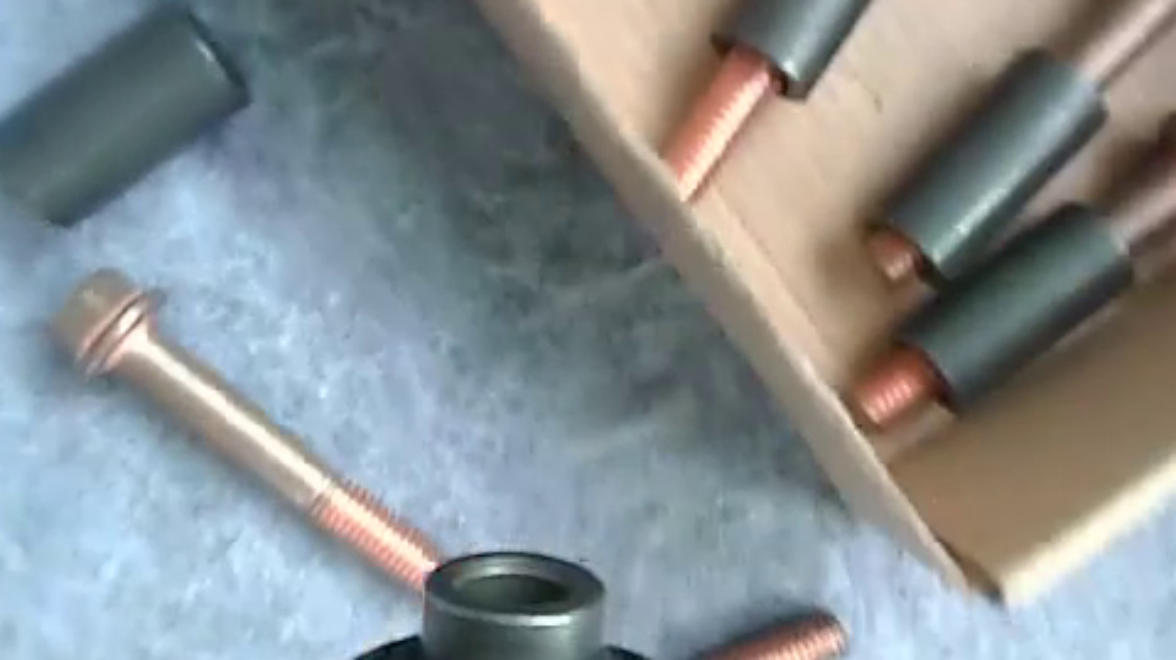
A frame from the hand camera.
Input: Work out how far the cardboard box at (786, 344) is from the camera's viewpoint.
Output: It's 13.9 cm away.
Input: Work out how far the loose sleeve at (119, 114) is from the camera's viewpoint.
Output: It's 15.9 cm away.
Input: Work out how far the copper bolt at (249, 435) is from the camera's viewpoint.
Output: It's 17.6 cm away.
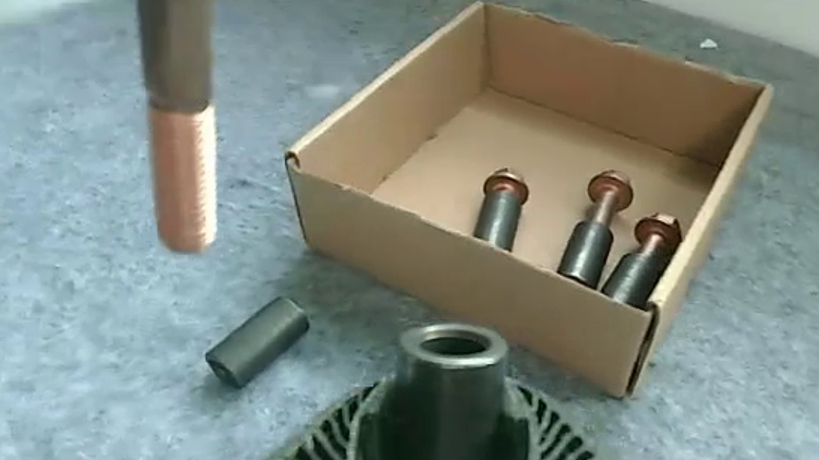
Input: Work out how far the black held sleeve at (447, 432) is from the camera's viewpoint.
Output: It's 11.3 cm away.
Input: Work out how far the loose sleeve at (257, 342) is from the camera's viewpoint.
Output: It's 24.3 cm away.
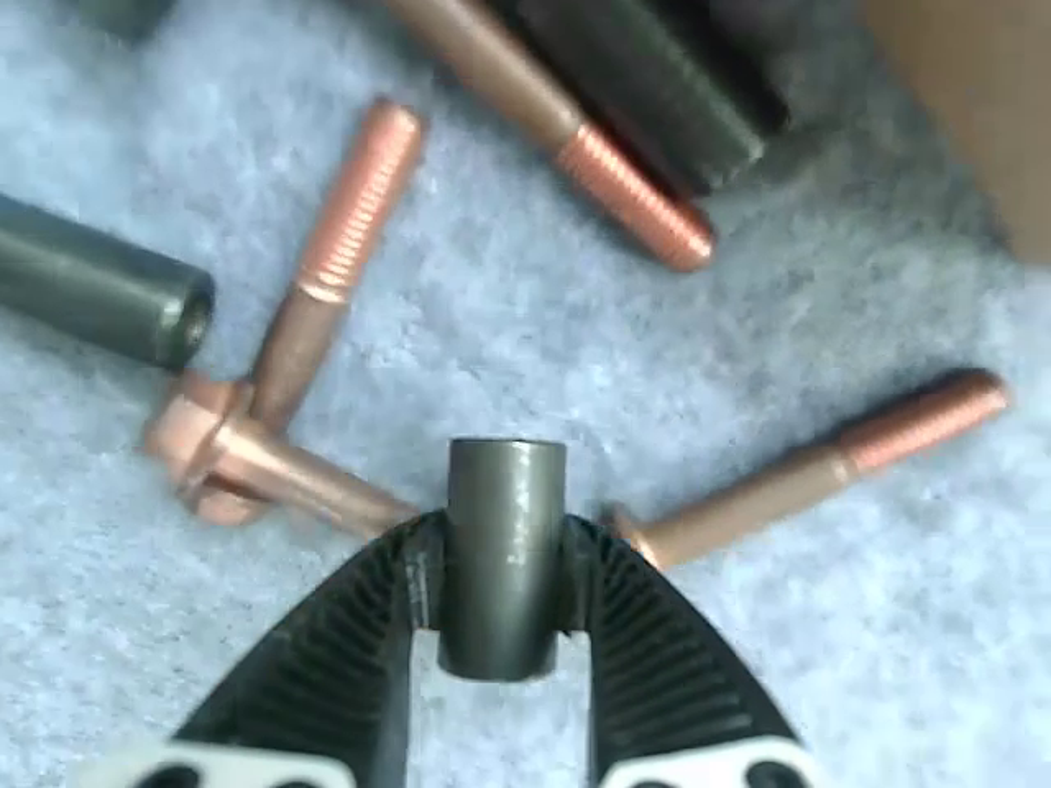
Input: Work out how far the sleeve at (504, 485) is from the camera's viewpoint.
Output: It's 10.9 cm away.
